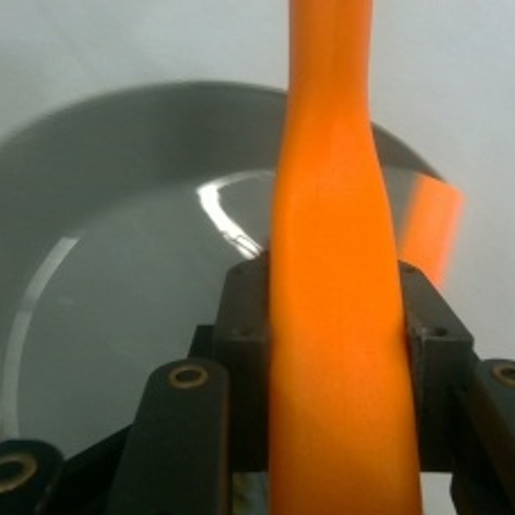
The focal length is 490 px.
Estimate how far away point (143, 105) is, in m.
0.169
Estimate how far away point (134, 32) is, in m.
0.232
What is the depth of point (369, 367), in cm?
7.8
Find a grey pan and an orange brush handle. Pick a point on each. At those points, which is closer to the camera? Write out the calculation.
Grey pan: pixel (57, 256), depth ≈ 18.3 cm
Orange brush handle: pixel (346, 479), depth ≈ 7.1 cm
Comparison: 7.1 < 18.3
Answer: orange brush handle
